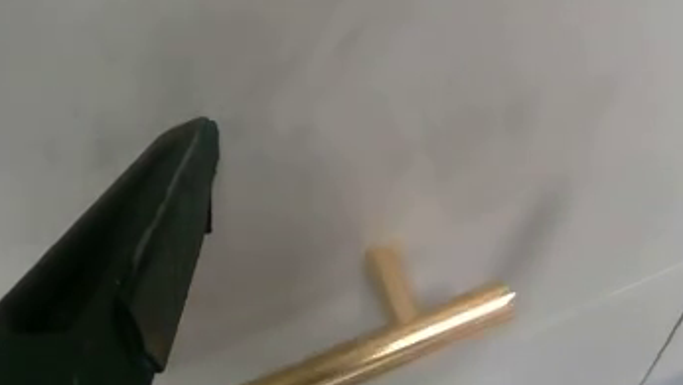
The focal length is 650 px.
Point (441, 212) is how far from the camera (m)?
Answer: About 0.228 m.
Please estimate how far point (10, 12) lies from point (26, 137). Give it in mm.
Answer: About 31 mm.
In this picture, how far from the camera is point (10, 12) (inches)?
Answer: About 4.9 in.
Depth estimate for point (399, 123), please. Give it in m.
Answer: About 0.187 m.
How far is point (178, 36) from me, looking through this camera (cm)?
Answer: About 14.1 cm.
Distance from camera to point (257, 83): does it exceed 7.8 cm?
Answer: Yes.
